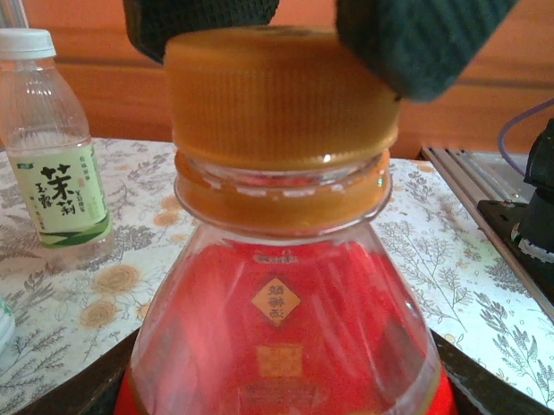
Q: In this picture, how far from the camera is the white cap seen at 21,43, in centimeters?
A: 23.8 cm
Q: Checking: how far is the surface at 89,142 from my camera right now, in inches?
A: 11.5 in
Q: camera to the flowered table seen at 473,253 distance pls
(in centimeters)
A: 37.8 cm
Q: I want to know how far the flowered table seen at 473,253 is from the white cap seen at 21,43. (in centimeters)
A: 44.5 cm
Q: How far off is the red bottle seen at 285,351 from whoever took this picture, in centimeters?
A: 6.0 cm
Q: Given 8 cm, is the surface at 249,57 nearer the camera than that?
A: Yes
